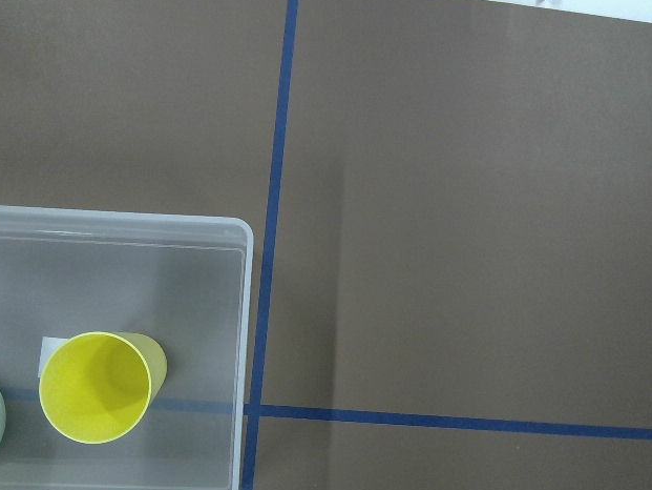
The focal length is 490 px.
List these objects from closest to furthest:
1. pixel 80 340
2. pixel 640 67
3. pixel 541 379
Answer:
pixel 80 340, pixel 541 379, pixel 640 67

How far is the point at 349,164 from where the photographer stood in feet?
1.497

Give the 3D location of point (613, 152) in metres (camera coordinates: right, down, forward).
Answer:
(0.282, -0.090, 0.478)

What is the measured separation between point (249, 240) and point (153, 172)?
14.4 cm

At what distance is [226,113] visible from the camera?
45.1 cm

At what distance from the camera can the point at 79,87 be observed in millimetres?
443

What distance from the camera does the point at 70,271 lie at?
1.404 ft

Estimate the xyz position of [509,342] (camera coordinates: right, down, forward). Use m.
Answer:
(0.171, 0.090, 0.453)

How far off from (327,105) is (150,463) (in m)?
0.355

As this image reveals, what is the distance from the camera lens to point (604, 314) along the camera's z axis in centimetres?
46.3

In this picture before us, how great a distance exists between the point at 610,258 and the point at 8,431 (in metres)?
0.566

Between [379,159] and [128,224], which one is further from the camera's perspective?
[379,159]

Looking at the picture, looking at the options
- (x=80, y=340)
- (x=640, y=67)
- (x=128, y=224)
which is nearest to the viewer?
(x=80, y=340)

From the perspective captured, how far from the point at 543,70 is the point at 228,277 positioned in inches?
14.32

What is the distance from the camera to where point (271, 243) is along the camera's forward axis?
44.4cm

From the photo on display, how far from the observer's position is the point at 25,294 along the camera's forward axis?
1.389 feet

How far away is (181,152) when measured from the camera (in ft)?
1.459

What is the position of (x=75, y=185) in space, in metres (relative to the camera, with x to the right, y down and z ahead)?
(-0.223, -0.053, 0.435)

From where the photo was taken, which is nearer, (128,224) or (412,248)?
(128,224)

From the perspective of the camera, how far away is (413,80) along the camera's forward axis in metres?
0.469

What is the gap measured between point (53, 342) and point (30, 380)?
36 mm

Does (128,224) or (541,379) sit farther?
(541,379)

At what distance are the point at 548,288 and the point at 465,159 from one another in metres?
0.145
